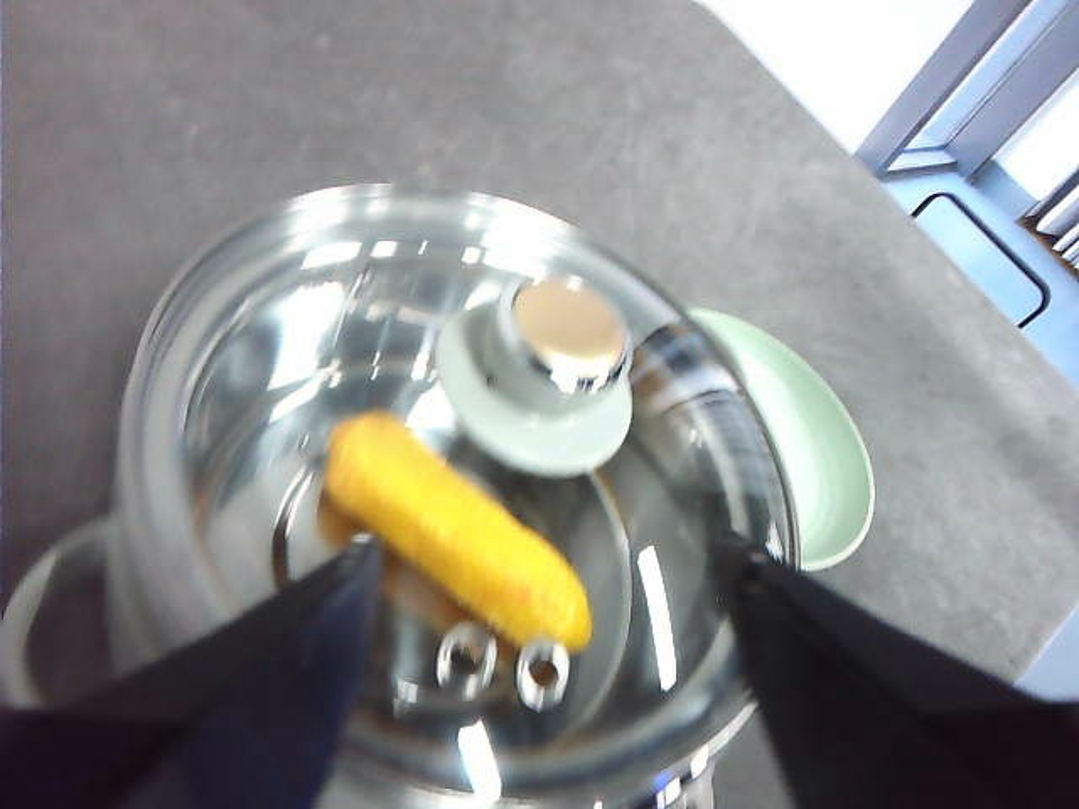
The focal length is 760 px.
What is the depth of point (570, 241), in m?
0.347
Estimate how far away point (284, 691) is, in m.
0.094
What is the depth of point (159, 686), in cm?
8.3
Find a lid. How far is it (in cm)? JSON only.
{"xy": [322, 322], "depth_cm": 30.7}
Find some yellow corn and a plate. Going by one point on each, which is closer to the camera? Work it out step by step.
Yellow corn: at (457, 531), depth ≈ 28.5 cm
Plate: at (826, 457), depth ≈ 54.9 cm
Compare the depths: 28.5 < 54.9
Closer to the camera: yellow corn
